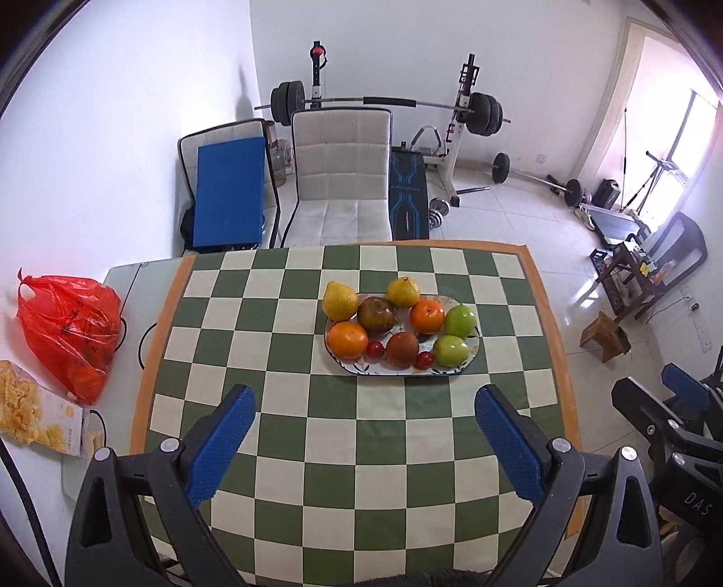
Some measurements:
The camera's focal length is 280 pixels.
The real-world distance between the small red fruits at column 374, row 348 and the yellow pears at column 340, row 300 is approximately 95 mm.
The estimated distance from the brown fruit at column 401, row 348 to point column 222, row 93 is 1656 mm.
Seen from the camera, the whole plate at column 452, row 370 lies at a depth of 441 mm.
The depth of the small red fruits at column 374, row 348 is 453 mm.
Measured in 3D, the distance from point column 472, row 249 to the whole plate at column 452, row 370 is 326 mm.
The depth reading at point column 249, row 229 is 969 mm.
